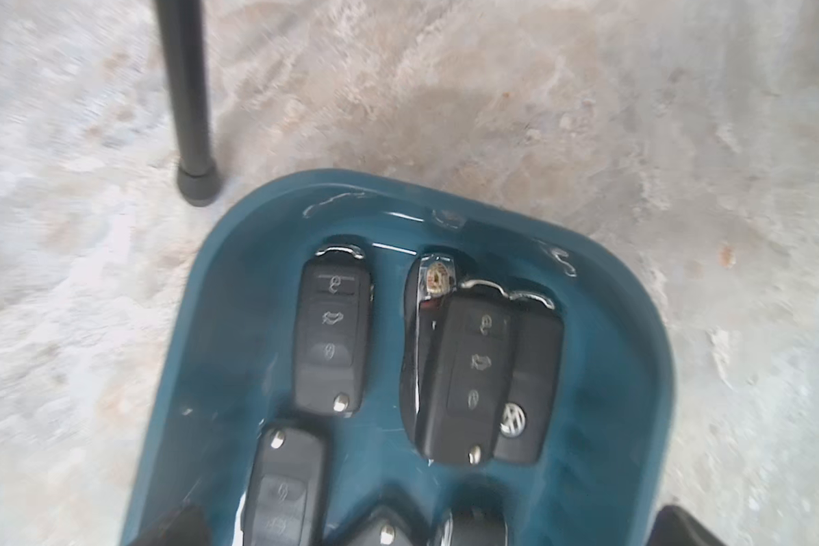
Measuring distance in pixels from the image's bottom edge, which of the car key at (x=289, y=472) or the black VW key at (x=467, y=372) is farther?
The black VW key

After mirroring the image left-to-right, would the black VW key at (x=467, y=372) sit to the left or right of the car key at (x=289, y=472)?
Left

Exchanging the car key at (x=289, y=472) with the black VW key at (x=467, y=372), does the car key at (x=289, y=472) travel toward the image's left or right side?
Right

